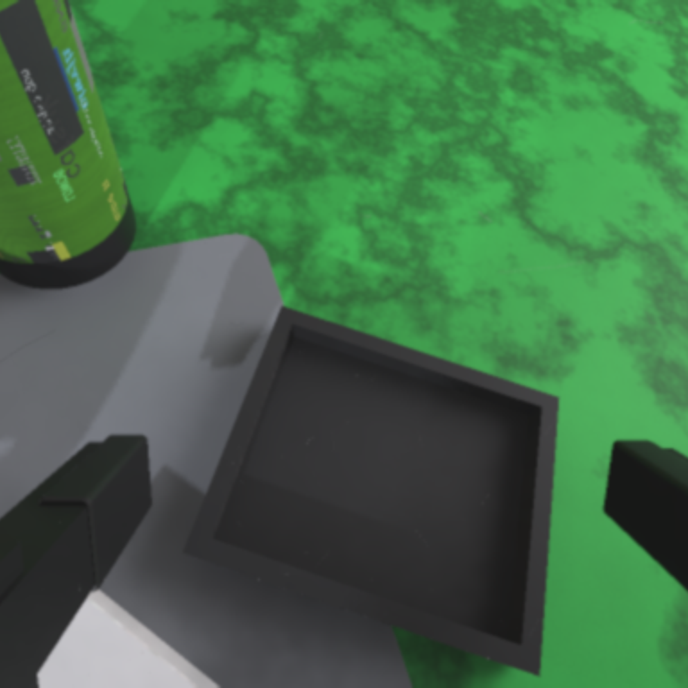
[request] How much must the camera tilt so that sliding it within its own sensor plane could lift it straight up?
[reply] about 62 deg
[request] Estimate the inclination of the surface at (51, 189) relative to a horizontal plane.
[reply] about 90 deg
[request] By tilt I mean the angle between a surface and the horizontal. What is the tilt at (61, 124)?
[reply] about 90 deg
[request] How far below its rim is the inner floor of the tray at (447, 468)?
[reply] about 8mm
